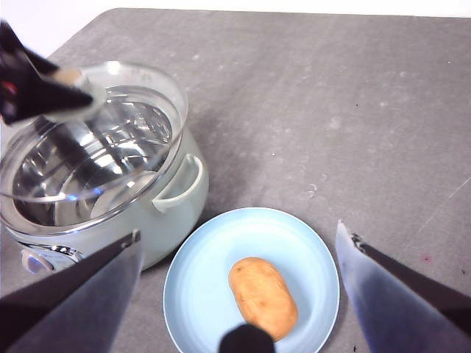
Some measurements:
[request] If you subtract the horizontal image position of the pale green steamer at (172, 212) from that of the brown potato at (262, 296), measured from the left edge, is the result positive?
[reply] yes
[request] In the image, which direction should the brown potato at (262, 296) be nudged to increase its distance from the pale green steamer at (172, 212), right or left?
[reply] right
